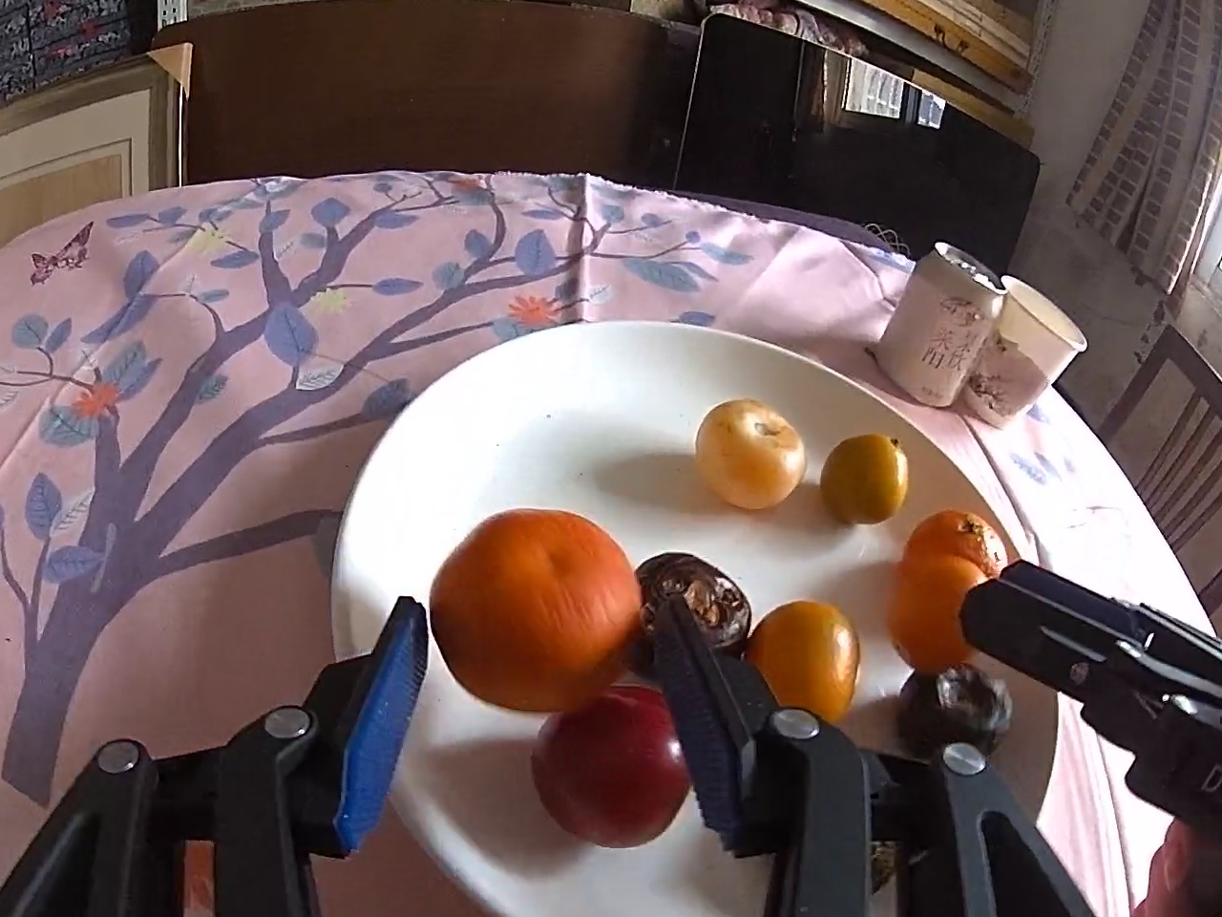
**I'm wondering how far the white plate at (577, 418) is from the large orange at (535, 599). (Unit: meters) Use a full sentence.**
A string stretched from the large orange at (535, 599) to the white plate at (577, 418) would measure 0.137 m.

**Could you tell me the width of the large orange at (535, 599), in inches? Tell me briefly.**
The large orange at (535, 599) measures 1.6 in across.

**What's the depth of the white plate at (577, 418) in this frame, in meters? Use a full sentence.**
Seen from the camera, the white plate at (577, 418) lies at a depth of 0.233 m.

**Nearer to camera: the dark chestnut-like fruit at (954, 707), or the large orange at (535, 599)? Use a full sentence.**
Between the dark chestnut-like fruit at (954, 707) and the large orange at (535, 599), the one closer to the camera is the large orange.

